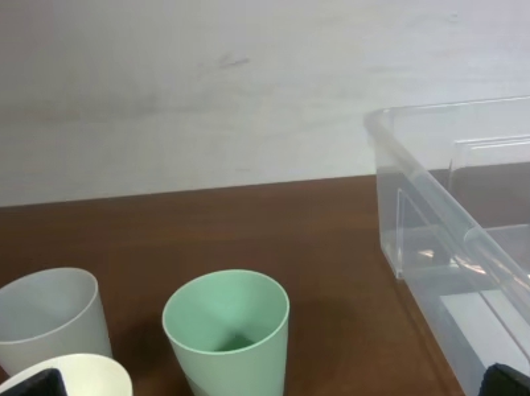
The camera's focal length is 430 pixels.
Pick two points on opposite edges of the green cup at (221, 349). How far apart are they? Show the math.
Real span ≈ 6.4 cm
Edges: (173, 349), (286, 349)
Span in pixels = 286 - 173 = 113 px
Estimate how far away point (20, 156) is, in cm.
60.1
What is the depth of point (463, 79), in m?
0.566
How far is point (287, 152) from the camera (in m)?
0.608
